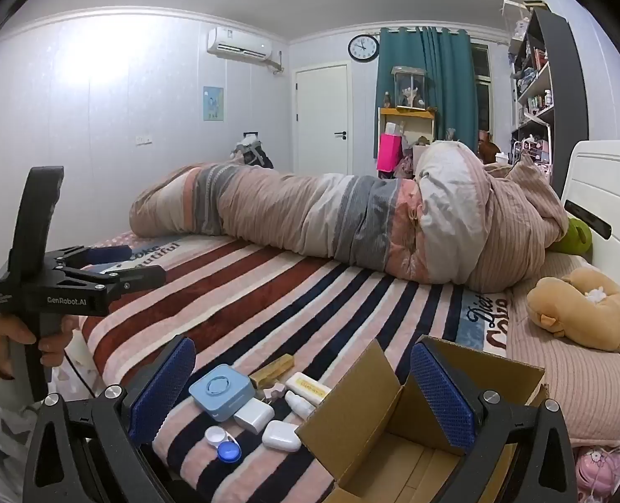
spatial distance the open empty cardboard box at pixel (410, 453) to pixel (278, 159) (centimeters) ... 363
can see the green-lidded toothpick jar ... Nope.
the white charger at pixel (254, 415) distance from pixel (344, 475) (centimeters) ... 17
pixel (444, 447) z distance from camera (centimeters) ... 23
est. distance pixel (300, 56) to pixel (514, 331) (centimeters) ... 398
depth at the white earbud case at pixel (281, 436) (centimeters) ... 27
